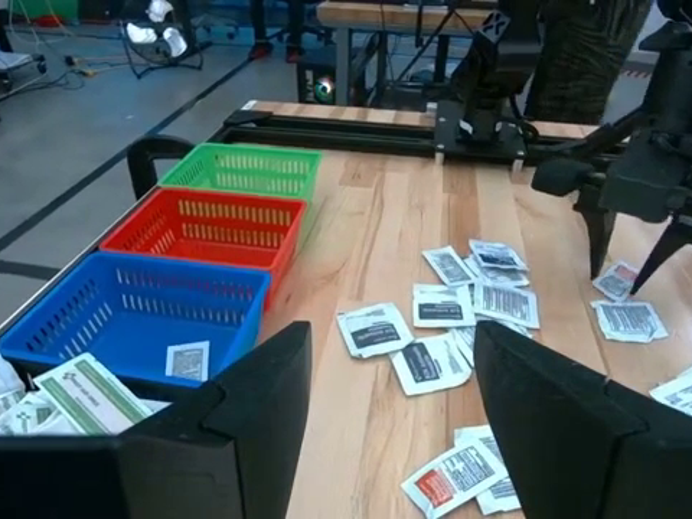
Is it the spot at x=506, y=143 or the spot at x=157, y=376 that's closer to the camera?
the spot at x=157, y=376
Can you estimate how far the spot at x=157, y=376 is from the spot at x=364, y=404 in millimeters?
about 139 mm
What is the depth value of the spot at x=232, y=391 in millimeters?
about 70 mm
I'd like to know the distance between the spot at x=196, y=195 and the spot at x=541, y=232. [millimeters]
about 366 mm
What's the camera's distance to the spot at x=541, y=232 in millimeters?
about 508 mm
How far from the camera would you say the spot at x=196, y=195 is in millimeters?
about 465 mm
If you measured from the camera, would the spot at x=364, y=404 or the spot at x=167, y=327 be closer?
the spot at x=364, y=404
